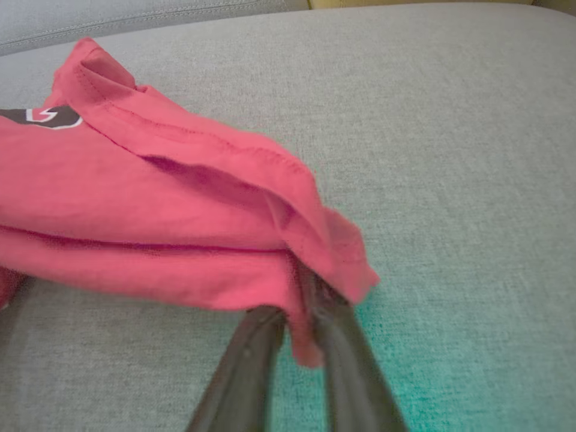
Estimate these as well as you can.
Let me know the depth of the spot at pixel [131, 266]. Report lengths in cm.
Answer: 10.3 cm
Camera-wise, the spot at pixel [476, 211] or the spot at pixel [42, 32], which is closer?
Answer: The spot at pixel [476, 211]
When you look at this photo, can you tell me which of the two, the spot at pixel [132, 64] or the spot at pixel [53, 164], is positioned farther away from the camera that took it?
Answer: The spot at pixel [132, 64]
